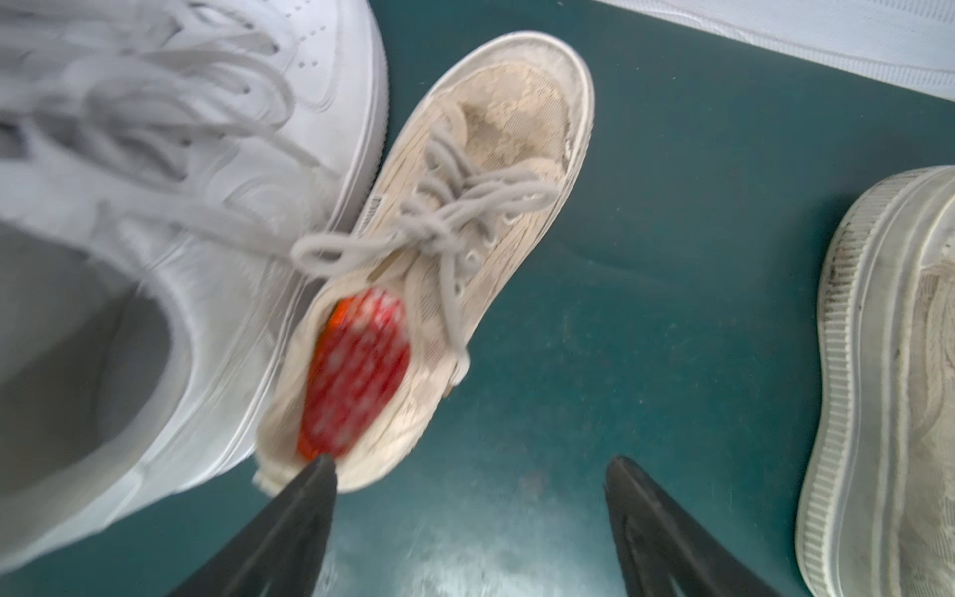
pointing at the shoe located at (485, 158): required horizontal and vertical move
[millimeters] Use signs: + is right and up. -> (6, 69)
Tell me how much farther the gripper must advance to line up with the shoe located at (485, 158). [millimeters] -> 113
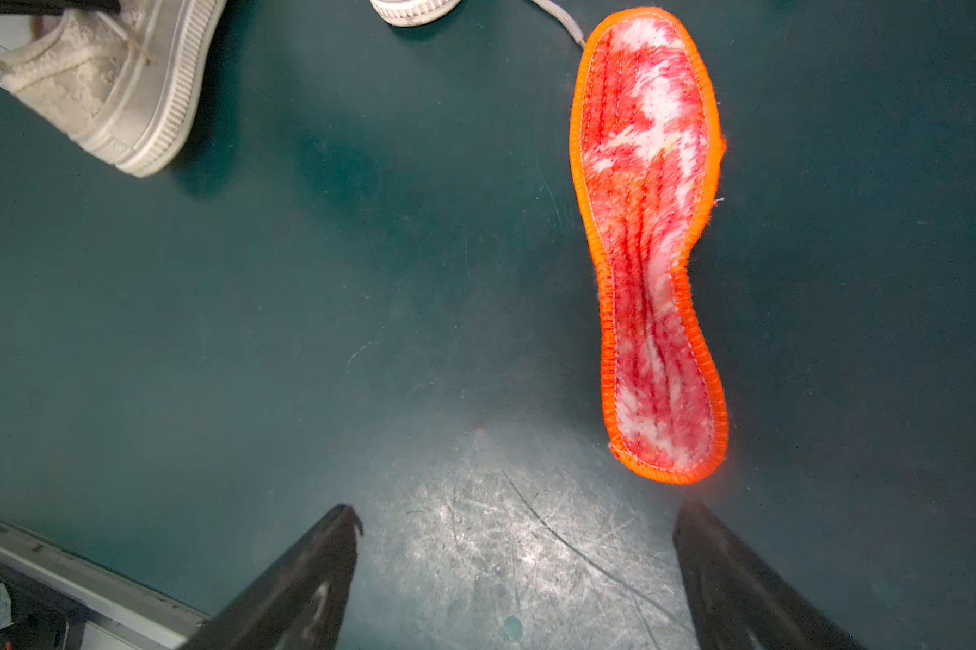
pointing at the shoe located at (110, 75): required horizontal and vertical move
[millimeters] Count right and up as positive. -> (-293, 118)
Tell me how much farther the gripper must advance to line up with the shoe located at (110, 75). [millimeters] -> 246
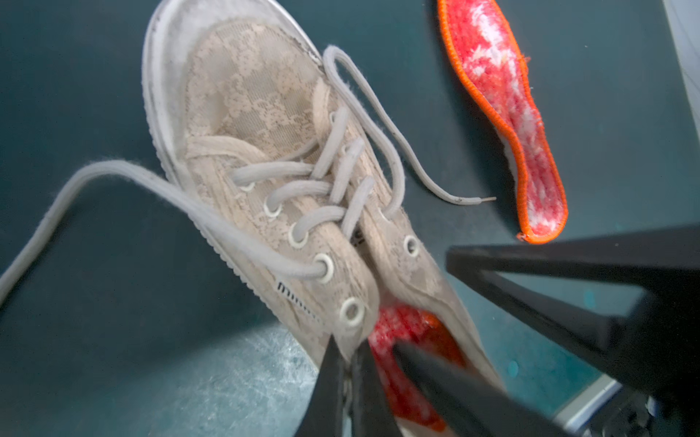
pointing at the orange-edged red-and-white woven insole located at (487, 59): required horizontal and vertical move
[millimeters] Use signs: + is right and up. -> (115, 103)
Tell me how much farther the gripper must advance to line up with the orange-edged red-and-white woven insole located at (487, 59). [millimeters] -> 170
